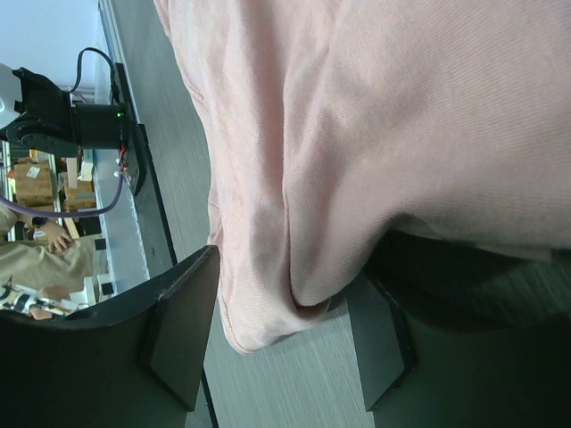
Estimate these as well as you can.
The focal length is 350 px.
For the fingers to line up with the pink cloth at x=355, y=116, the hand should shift 2.3 cm right.
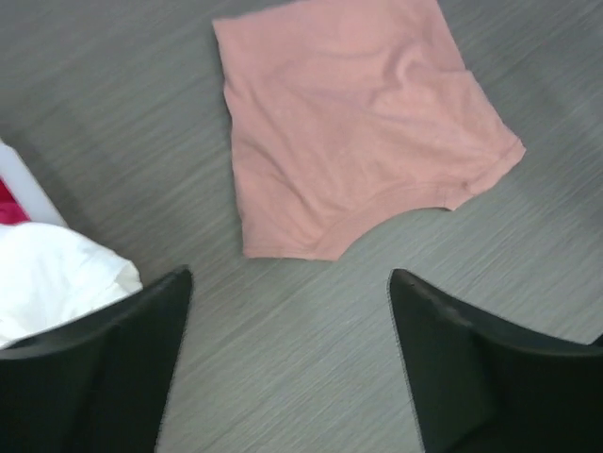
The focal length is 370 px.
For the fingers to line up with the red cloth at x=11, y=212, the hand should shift 20.5 cm left.
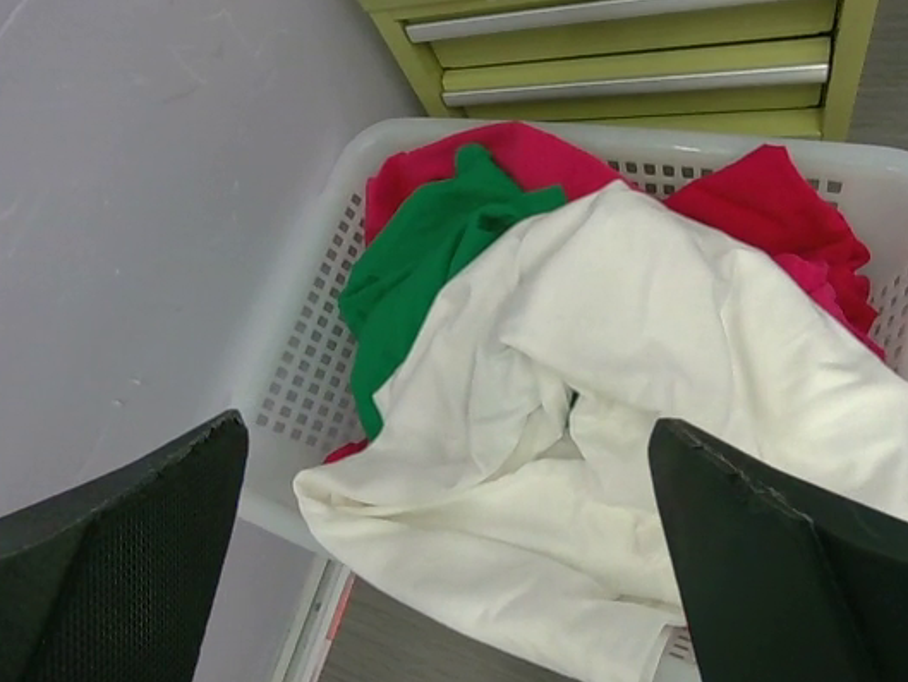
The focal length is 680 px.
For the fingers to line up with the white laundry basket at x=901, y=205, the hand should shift 20.7 cm right.
